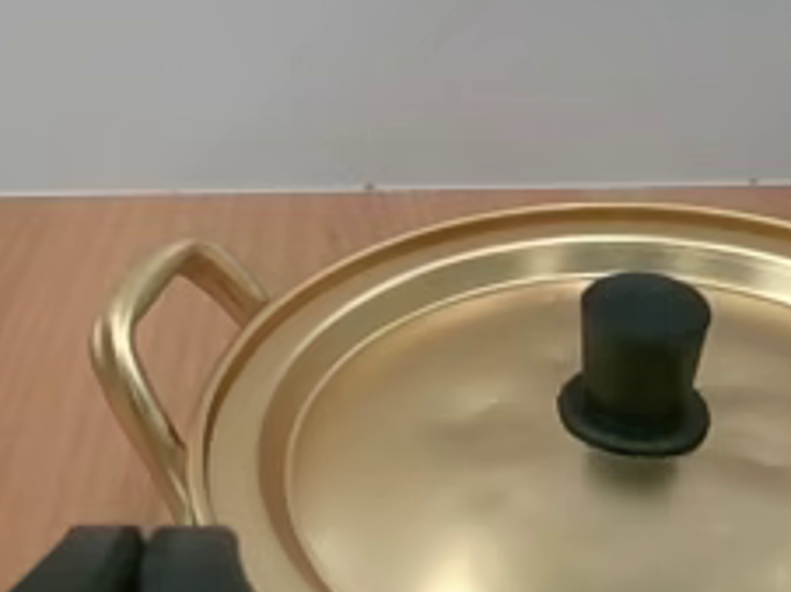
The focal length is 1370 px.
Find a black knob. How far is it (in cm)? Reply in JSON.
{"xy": [635, 404], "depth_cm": 23.7}
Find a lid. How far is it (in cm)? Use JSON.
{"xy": [642, 506], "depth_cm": 22.7}
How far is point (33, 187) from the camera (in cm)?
50.4
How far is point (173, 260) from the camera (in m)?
0.285
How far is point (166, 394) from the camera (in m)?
0.393
